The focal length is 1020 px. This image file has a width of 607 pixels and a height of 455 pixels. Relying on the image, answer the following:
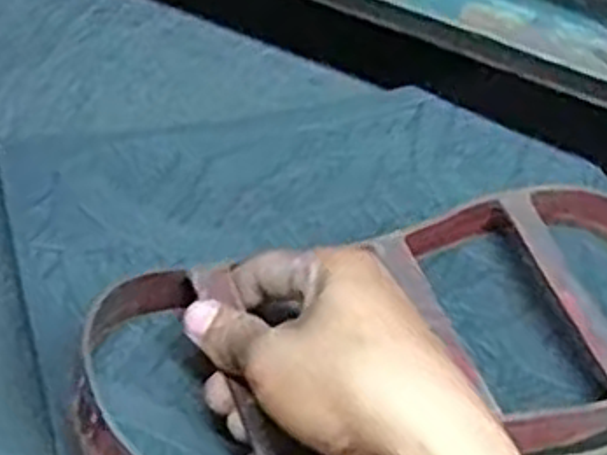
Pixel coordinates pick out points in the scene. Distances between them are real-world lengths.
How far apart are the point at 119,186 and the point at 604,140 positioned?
278mm

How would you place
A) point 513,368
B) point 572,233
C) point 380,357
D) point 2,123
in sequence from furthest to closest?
1. point 2,123
2. point 572,233
3. point 513,368
4. point 380,357

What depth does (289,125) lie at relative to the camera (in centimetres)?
58.7

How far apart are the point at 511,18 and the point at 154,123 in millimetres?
199

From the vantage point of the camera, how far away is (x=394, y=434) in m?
0.32

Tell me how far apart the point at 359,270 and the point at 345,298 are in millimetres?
17

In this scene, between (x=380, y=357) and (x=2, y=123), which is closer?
(x=380, y=357)

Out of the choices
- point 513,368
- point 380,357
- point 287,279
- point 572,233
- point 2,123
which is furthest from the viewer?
point 2,123

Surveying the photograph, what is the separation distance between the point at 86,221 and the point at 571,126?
283 millimetres

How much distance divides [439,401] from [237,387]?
102mm

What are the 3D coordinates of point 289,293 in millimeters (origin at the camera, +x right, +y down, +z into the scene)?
(-6, 26, 408)

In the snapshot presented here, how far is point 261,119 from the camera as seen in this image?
23.23 inches

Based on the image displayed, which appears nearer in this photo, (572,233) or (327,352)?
(327,352)

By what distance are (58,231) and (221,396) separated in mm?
151

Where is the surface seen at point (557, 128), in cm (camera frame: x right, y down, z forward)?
(14.9, -5.8, 59.5)

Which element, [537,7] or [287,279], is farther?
[537,7]

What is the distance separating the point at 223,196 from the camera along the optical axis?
0.55 meters

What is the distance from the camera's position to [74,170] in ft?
1.72

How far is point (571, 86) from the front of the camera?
52.3 centimetres

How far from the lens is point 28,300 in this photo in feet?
1.61

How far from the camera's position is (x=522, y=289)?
51.7 cm

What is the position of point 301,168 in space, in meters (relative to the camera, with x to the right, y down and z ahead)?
(-0.001, -0.033, 0.570)

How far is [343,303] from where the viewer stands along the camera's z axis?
1.168 feet
